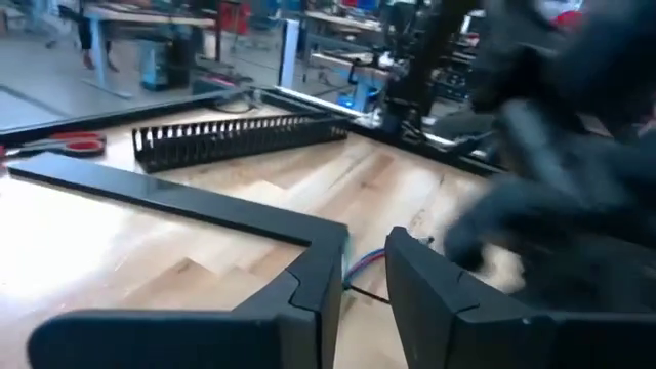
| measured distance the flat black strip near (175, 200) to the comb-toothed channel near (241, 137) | 0.6 ft |
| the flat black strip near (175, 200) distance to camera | 1.3 ft |
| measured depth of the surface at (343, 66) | 7.4 ft |
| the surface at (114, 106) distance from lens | 10.2 ft |
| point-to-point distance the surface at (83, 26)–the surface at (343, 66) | 9.0 ft |
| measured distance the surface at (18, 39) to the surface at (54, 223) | 19.1 ft |
